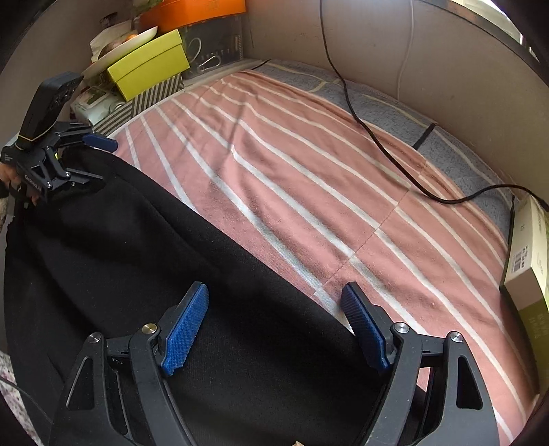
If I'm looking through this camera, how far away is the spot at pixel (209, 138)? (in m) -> It's about 0.20 m away.
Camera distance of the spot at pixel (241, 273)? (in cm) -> Approximately 11 cm.
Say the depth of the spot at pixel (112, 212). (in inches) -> I'd estimate 5 in.
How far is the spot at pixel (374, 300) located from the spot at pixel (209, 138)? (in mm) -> Estimated: 209 mm.
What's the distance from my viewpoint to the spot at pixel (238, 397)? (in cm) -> I'd estimate 8 cm.
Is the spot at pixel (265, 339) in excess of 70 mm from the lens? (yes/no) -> yes
